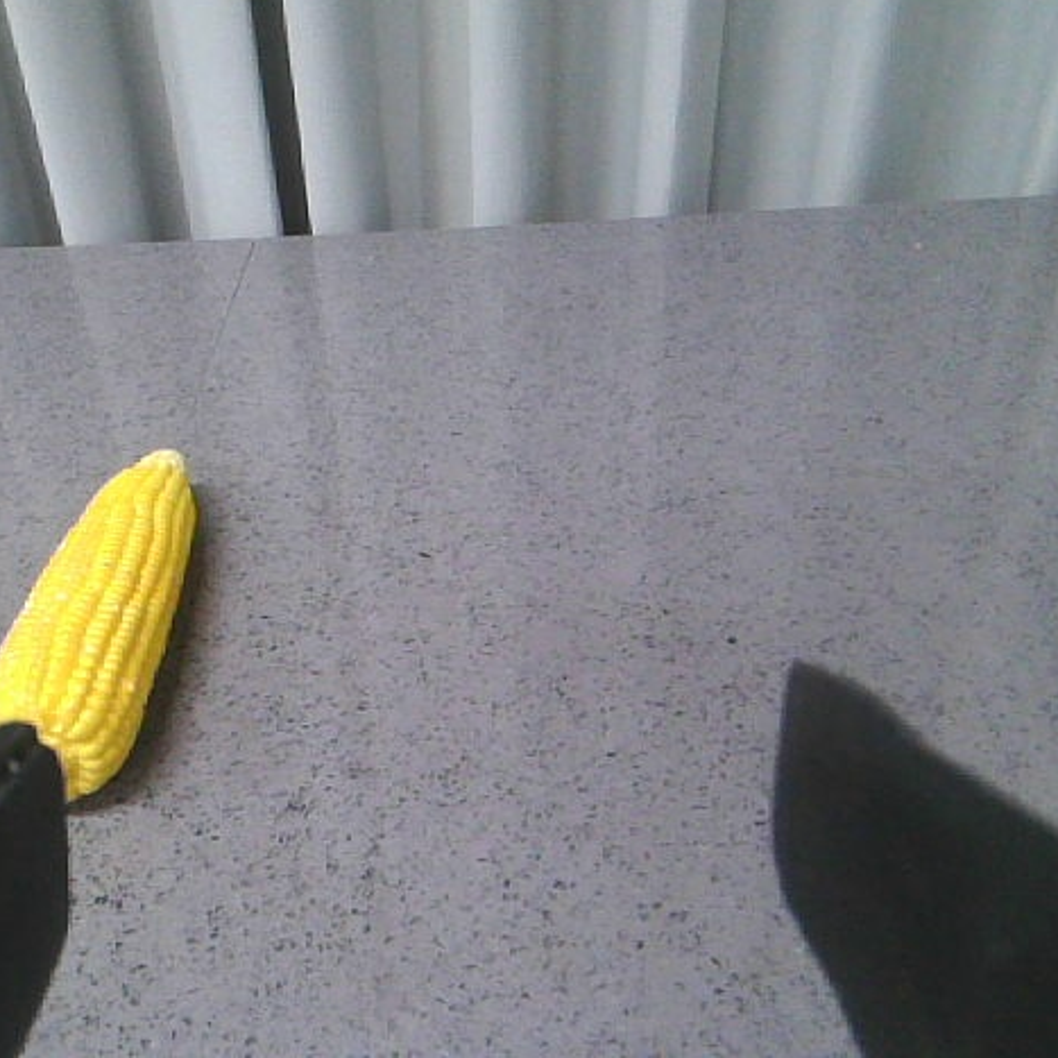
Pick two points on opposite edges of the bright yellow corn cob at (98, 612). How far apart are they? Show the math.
True span ≈ 4.9 cm
Edge pixels: (38, 583), (163, 645)
Span in the image = √((163 - 38)² + (645 - 583)²) = 140 px
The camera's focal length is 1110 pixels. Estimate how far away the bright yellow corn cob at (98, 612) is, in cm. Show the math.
Distance = focal length × true span / span in the image = 1110 × 4.9 / 140 = 38.9 cm
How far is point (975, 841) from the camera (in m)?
0.083
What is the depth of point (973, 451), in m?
0.496
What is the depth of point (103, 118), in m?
0.746
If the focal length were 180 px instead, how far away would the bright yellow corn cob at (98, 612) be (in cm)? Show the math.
Distance = focal length × true span / span in the image = 180 × 4.9 / 140 = 6.3 cm
